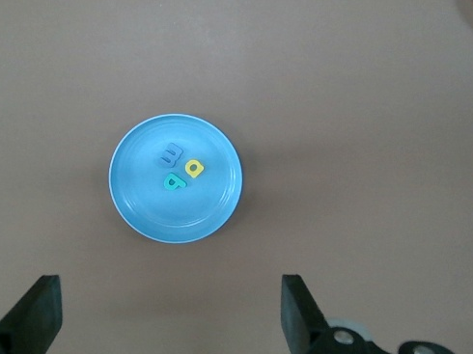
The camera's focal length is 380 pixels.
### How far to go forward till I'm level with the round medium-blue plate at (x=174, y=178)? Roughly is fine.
about 40 cm

